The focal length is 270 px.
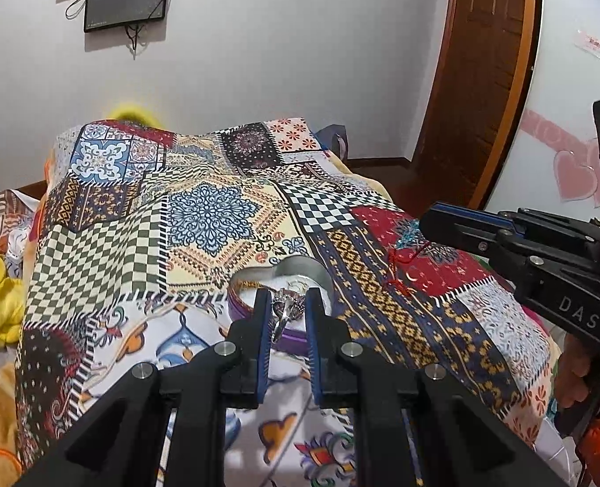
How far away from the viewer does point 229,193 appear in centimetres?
37.0

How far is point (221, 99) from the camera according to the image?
4.036ft

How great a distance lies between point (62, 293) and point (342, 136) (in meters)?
1.464

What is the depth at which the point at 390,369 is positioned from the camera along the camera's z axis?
2.76 inches

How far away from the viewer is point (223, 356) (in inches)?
2.92

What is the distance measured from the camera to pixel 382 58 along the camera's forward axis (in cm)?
143.6

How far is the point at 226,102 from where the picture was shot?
1254 millimetres

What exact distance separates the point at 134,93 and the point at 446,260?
4.584 feet

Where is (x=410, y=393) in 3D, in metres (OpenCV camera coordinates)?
(0.031, 0.042, 0.063)

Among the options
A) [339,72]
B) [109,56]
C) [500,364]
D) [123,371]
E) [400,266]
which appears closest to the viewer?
[123,371]

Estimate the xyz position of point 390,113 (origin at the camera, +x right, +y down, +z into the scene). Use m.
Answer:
(0.682, -0.961, 1.786)

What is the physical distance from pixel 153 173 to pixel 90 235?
204mm

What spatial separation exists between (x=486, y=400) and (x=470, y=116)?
6.198 ft

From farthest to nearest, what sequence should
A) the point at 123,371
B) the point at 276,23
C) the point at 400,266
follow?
the point at 276,23, the point at 400,266, the point at 123,371

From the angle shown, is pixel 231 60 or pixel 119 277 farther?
pixel 231 60

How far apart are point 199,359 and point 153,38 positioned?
1.401 meters

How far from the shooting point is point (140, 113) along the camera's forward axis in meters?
1.062

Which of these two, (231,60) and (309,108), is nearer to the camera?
(231,60)

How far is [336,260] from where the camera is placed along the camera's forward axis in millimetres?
322

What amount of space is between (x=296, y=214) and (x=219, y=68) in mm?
1177

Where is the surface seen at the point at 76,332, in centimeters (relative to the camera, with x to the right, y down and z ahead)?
(-21.4, 9.0, 18.7)

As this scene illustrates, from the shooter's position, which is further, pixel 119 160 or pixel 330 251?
pixel 119 160

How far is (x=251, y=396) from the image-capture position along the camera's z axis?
0.218 ft
